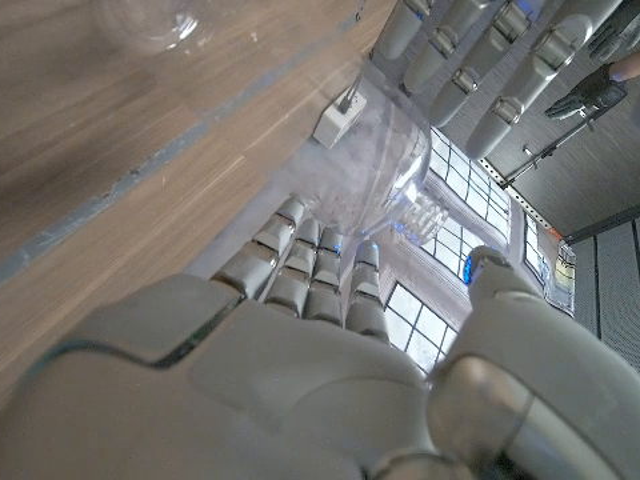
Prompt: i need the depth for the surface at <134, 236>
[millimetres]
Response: 270 millimetres.

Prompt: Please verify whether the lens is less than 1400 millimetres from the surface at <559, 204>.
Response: No.

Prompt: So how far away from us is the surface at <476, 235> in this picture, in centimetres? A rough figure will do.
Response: 74 centimetres.

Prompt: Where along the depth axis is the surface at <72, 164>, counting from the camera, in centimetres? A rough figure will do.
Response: 17 centimetres.

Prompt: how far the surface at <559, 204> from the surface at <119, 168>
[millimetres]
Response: 2340 millimetres.

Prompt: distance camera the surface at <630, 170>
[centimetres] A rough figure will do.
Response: 152 centimetres.

